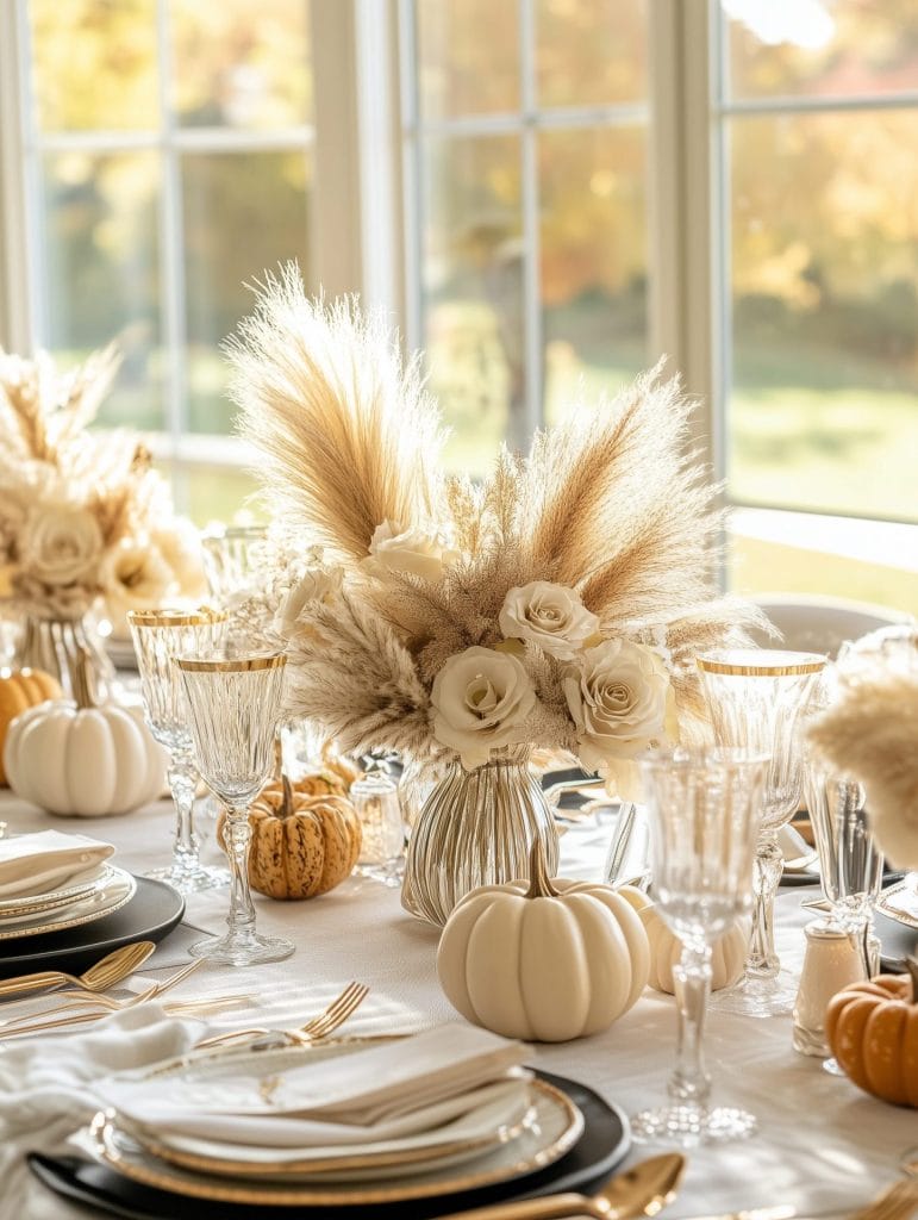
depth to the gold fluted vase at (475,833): 1.80 m.
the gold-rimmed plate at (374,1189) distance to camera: 1.36 m.
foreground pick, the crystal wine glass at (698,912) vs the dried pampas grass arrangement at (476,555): The crystal wine glass.
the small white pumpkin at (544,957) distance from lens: 1.60 m.
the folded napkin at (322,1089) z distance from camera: 1.42 m.
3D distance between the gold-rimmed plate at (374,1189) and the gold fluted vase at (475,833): 0.47 m.
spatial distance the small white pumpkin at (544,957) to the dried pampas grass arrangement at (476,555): 0.32 m.
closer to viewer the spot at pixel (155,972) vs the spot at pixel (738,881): The spot at pixel (738,881).
